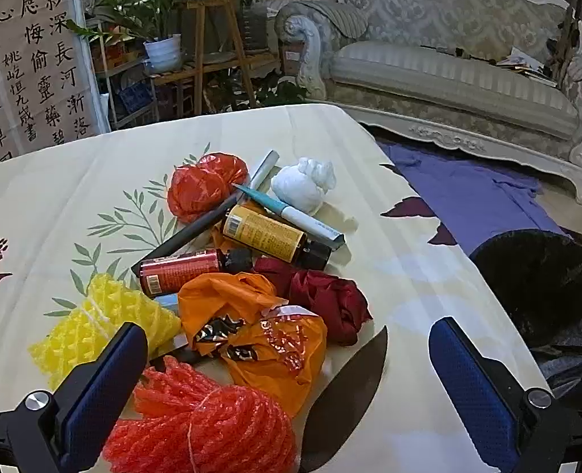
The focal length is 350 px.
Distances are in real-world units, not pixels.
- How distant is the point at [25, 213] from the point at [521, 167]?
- approximately 192.2 cm
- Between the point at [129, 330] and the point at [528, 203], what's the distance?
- approximately 163.8 cm
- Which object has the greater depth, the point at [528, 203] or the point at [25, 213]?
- the point at [528, 203]
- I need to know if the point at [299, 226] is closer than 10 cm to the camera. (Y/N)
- N
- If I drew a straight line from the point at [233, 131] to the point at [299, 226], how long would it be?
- approximately 21.1 cm
